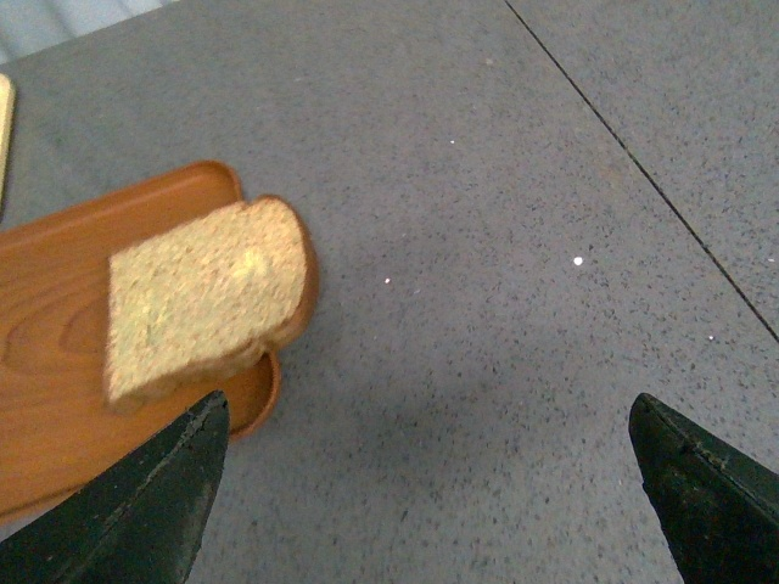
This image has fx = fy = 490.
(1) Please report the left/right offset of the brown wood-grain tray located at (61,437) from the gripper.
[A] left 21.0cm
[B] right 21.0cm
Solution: [A] left 21.0cm
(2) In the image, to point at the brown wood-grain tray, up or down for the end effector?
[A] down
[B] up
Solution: [A] down
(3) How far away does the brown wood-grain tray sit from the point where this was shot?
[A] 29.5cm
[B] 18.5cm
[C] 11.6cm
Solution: [A] 29.5cm
